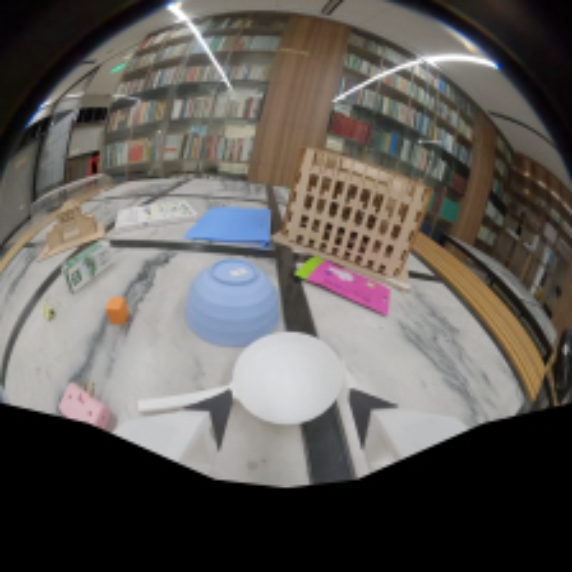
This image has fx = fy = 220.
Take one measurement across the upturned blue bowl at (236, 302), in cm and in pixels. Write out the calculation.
Real size ≈ 11.8 cm
Edges: (232, 259), (232, 346)
Size in pixels = 346 - 259 = 87 px
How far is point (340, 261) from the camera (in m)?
0.54
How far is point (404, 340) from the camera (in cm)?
35.2
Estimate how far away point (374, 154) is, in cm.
201.2
